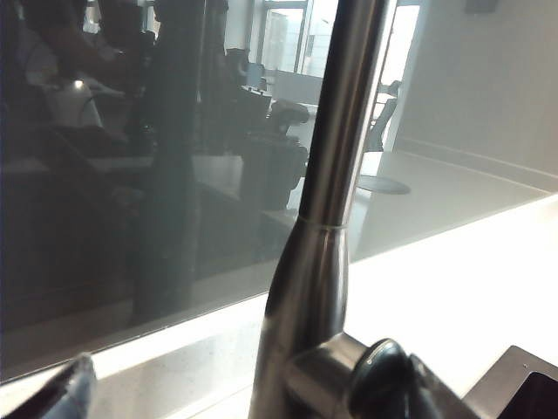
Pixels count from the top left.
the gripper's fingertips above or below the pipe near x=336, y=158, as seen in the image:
Below
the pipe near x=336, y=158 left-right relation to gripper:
Right
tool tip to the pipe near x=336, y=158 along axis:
9 cm
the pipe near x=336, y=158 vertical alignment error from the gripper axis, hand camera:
Up by 2 cm
